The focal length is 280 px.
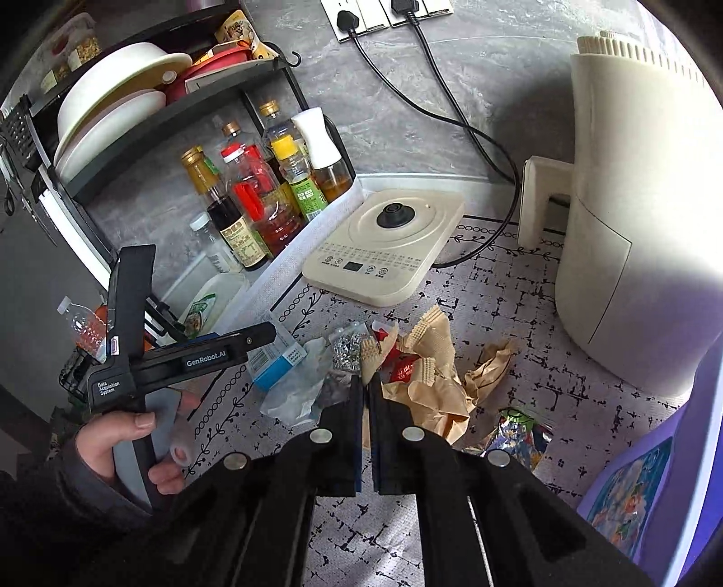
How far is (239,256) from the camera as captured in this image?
0.451 metres

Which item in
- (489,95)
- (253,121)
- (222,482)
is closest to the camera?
(222,482)

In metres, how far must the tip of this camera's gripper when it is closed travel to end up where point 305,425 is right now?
0.157

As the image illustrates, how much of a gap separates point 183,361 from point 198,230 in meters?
0.369

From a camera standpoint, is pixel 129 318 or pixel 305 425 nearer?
pixel 129 318

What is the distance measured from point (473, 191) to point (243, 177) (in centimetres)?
33.8

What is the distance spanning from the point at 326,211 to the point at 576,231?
37.7 centimetres

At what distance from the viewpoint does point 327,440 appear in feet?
0.256

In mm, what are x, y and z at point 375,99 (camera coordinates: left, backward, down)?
(-22, -331, -317)

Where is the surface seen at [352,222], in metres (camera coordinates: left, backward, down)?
(0.014, -0.410, -0.132)

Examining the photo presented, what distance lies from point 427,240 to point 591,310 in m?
0.210

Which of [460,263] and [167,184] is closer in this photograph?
[460,263]

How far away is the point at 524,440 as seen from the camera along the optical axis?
6.06 inches

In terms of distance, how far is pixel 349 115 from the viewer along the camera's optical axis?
0.377 meters

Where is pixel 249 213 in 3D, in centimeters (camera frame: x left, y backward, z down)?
(16.8, -37.8, -14.5)

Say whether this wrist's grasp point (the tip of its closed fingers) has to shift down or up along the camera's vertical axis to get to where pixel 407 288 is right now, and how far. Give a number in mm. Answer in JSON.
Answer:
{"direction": "up", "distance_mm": 59}

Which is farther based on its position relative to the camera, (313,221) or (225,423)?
(313,221)

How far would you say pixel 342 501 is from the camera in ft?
0.634

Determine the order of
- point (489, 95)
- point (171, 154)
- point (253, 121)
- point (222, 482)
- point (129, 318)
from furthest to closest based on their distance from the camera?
point (253, 121) > point (171, 154) > point (489, 95) > point (129, 318) > point (222, 482)

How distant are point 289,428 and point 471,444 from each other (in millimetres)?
173

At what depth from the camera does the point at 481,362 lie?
23.6cm

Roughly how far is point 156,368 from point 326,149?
1.300 ft

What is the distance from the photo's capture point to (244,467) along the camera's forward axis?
2.54 inches

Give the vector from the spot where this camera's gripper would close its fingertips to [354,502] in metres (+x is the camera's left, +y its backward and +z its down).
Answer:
(0.006, -0.061, 0.123)

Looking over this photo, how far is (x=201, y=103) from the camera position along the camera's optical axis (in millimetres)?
359

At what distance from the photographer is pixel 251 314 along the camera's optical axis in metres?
0.378

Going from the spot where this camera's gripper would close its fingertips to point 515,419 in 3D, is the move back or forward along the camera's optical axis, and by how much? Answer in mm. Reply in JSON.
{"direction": "forward", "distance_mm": 36}
